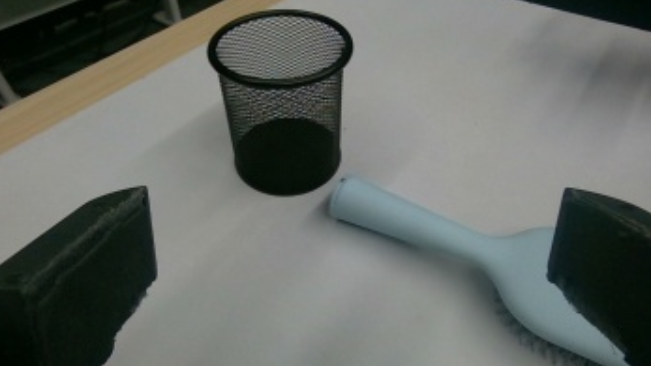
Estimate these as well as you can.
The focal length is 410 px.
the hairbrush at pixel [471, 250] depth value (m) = 0.234
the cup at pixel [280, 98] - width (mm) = 75
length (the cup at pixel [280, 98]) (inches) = 4.9
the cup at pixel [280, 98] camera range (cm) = 23.2
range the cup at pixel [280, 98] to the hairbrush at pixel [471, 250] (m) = 0.140
